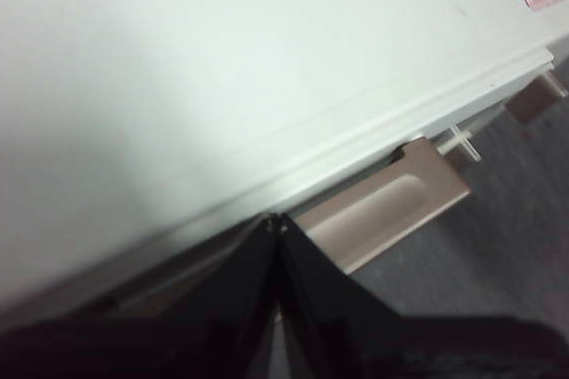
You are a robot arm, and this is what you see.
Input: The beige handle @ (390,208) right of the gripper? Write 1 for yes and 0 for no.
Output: 1
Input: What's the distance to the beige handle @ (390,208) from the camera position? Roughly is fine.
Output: Its depth is about 6 inches.
